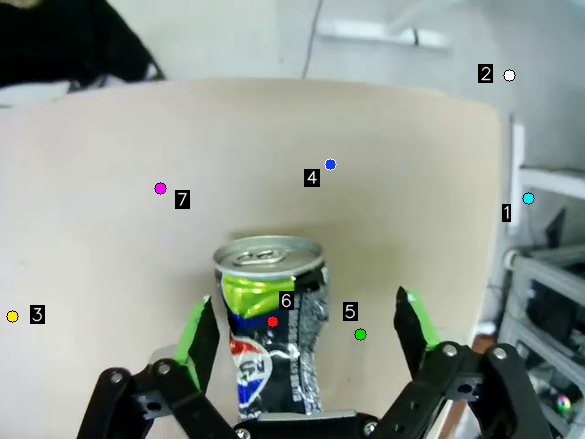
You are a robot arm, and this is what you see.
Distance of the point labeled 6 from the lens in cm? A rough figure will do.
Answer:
14 cm
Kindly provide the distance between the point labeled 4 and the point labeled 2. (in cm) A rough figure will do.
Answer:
129 cm
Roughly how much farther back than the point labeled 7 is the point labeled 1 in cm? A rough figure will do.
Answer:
100 cm
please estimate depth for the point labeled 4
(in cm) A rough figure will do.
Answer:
17 cm
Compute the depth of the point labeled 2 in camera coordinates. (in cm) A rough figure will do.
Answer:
100 cm
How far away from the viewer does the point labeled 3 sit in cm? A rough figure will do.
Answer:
17 cm
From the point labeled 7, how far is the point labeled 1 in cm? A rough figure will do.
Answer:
146 cm
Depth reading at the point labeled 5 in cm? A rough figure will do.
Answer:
20 cm
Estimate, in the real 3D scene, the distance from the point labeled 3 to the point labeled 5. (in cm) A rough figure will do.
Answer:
24 cm
